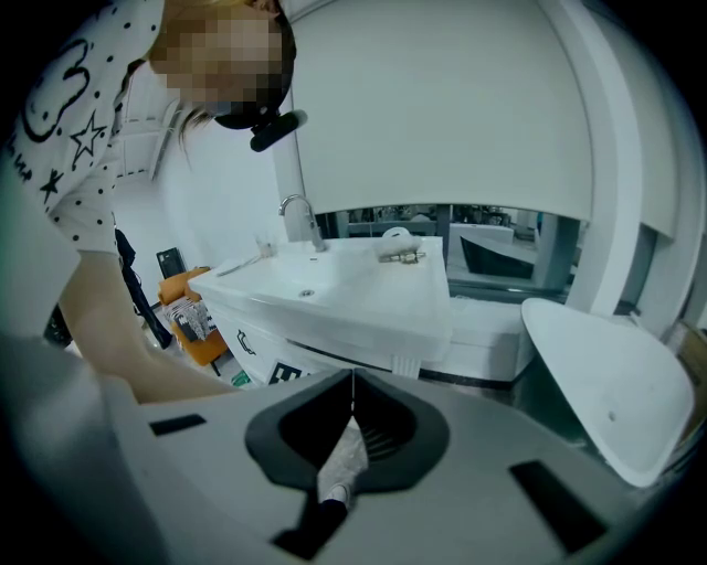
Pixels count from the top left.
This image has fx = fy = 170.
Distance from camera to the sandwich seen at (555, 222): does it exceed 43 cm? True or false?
sandwich not visible
